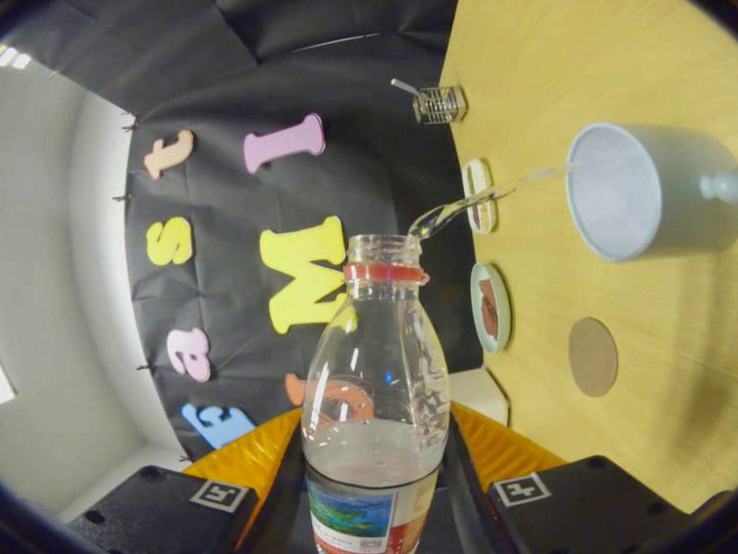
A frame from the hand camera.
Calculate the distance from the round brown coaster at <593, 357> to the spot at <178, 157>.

134.1 cm

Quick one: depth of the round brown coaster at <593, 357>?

24.7 cm

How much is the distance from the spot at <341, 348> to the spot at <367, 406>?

2.4 cm

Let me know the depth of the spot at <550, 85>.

22.6 cm

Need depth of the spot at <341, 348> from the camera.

10.6 cm

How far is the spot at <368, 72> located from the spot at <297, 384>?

117.9 cm

